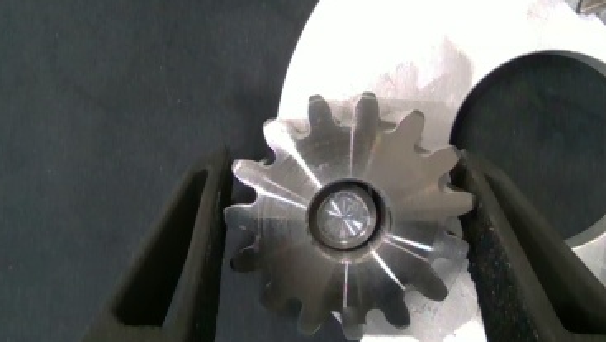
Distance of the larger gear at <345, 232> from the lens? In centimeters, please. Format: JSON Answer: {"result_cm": 10.8}
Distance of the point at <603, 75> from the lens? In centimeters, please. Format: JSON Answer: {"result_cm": 14.0}
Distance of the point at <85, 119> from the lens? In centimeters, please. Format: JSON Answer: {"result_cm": 14.4}
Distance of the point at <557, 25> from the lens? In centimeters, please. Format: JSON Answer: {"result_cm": 13.4}
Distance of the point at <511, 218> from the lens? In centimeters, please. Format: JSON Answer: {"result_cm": 10.0}
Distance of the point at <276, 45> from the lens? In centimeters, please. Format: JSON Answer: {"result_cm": 14.0}
